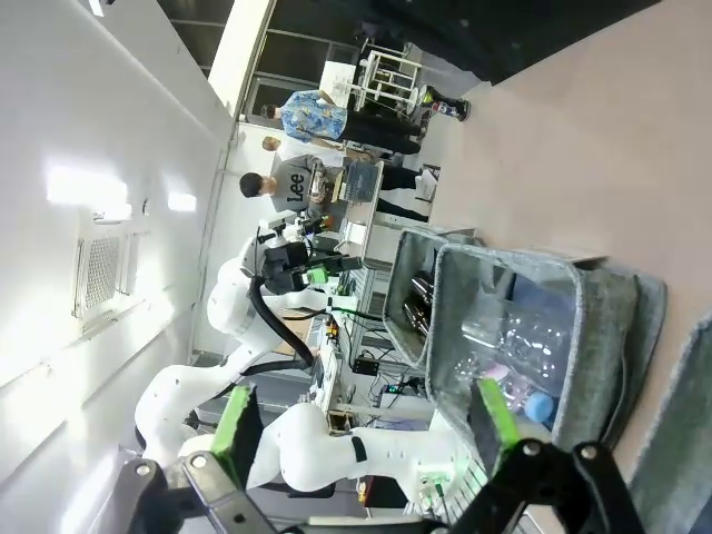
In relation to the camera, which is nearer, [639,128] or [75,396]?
[639,128]

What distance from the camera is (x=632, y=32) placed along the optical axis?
0.32m

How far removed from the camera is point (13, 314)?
1.62 meters

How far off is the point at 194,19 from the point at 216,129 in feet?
5.58

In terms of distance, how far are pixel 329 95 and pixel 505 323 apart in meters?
4.65

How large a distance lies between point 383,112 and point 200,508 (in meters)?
5.15

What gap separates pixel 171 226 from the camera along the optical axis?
4031 millimetres

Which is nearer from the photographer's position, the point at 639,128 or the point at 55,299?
the point at 639,128

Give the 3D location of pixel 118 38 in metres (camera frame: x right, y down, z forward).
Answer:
(-1.651, -1.636, 2.076)

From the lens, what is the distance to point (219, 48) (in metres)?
4.67

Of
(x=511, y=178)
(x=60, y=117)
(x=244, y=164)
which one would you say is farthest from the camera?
(x=244, y=164)

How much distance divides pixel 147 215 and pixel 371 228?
2.38 m

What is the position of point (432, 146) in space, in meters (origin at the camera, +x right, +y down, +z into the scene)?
(0.739, -1.257, 3.741)

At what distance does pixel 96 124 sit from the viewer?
217.9 centimetres

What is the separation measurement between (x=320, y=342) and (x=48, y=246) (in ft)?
6.80

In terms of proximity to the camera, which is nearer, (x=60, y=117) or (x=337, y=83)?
(x=60, y=117)

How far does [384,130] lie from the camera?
419.5cm

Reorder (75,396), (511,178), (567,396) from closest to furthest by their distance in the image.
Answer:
(567,396), (511,178), (75,396)

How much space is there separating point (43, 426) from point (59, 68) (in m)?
2.20

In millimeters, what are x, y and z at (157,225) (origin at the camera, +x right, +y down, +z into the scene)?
(-1982, -490, 3627)

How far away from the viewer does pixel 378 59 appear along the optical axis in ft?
14.86

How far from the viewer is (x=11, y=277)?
1582 millimetres

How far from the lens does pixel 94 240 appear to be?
245.8 cm
